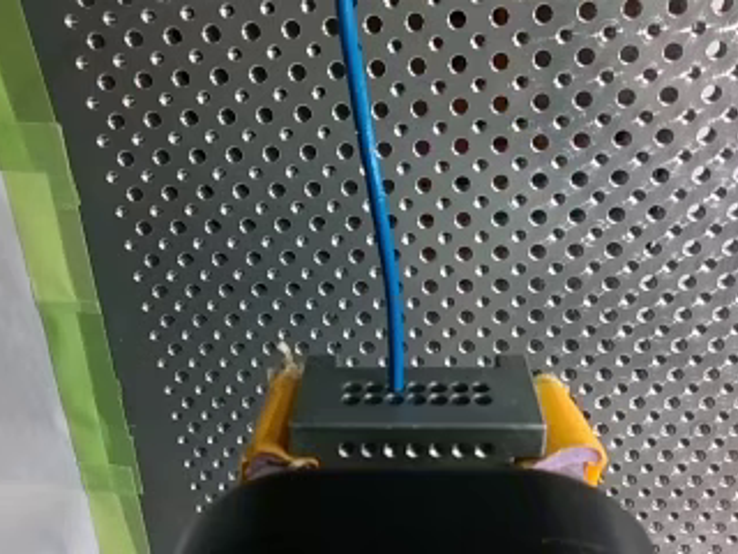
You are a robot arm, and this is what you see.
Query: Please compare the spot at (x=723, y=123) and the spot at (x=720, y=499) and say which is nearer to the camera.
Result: The spot at (x=723, y=123)
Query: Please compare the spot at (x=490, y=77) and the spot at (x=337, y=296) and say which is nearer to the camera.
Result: The spot at (x=490, y=77)
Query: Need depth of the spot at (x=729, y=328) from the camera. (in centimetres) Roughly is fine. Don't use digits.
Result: Thirty-eight centimetres
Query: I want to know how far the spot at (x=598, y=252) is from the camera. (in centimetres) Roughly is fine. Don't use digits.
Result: Thirty-seven centimetres
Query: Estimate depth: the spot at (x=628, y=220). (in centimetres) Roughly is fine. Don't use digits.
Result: Thirty-six centimetres
